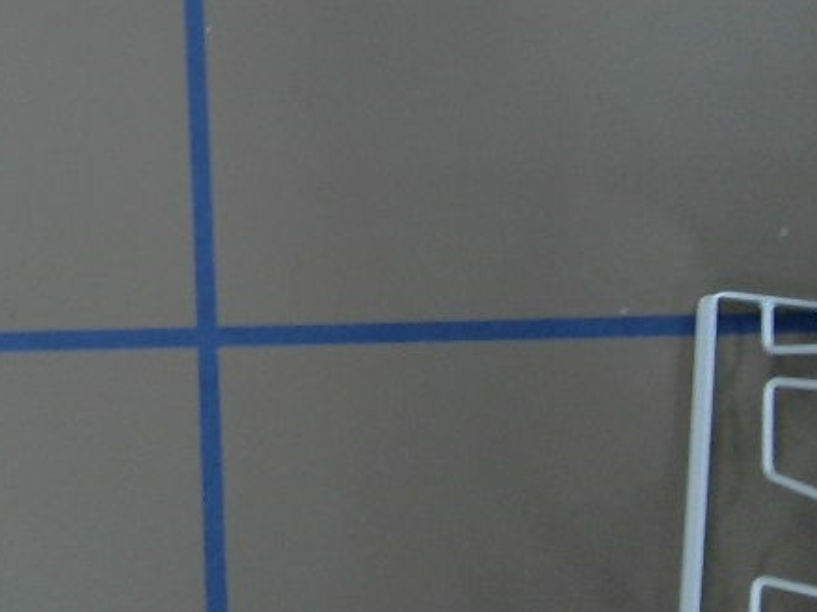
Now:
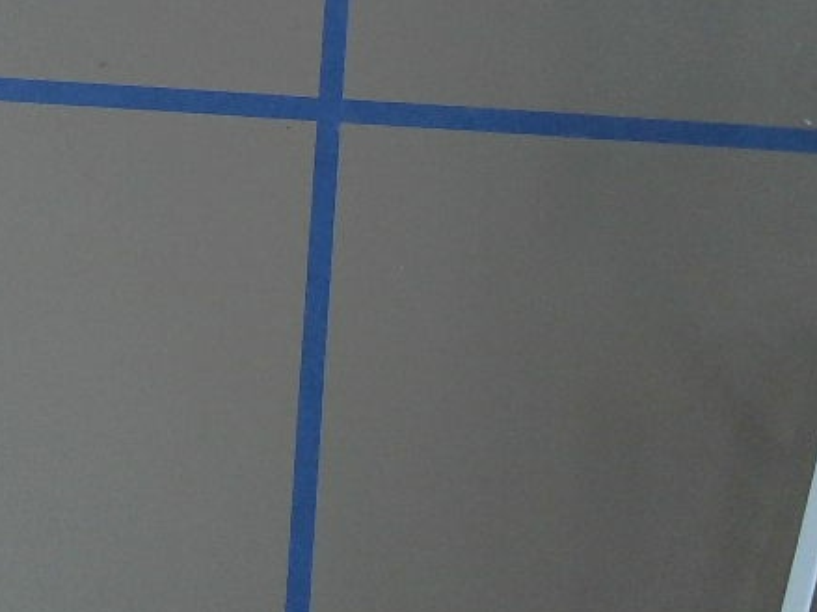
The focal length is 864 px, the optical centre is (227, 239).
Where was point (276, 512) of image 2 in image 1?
out of view
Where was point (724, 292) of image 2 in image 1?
[570, 470]
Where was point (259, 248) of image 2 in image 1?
[157, 464]
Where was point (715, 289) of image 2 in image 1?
[561, 467]
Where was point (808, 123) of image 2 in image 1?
[625, 311]
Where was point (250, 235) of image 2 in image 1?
[148, 453]
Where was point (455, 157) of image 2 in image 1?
[319, 368]
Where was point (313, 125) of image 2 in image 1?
[194, 349]
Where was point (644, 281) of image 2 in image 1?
[498, 466]
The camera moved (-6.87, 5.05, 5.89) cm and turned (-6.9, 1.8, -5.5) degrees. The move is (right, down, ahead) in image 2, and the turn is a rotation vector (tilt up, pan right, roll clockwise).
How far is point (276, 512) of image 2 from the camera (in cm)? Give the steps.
Match in image 1: out of view, so can't triangulate
Depth ≈ 36.6 cm
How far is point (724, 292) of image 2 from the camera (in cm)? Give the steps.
Match in image 1: (570, 470)
Lens distortion: small
Without the rotation = (570, 470) rotated by (6.9, -1.8, 5.5) degrees = (513, 389)
Disparity in x = 513 − 724 = -211 px
Pixels from centre = 513 − 227 = 286 px
Depth = (focal length × move right − pixels from centre × move ahead) / disparity = (864 × (-6.87) − 286 × 5.89) / (-211) = (-5935.68 − 1684.54) / (-211) = -7620.22 / (-211) = 36.1 cm
